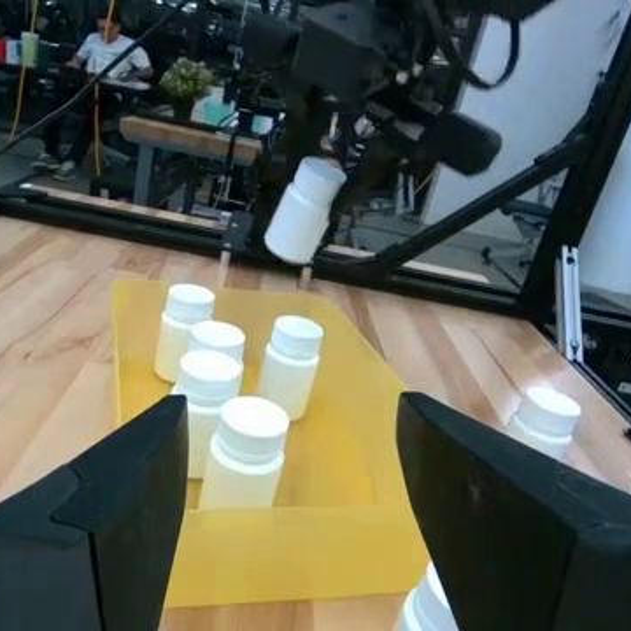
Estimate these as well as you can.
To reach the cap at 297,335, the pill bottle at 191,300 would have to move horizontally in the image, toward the right.
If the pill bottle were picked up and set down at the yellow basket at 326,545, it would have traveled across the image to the right.
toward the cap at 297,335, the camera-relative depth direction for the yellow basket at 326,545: farther
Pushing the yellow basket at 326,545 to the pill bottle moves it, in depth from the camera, farther
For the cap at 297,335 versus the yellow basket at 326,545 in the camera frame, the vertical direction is up.
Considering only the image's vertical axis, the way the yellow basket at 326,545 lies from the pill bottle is down.
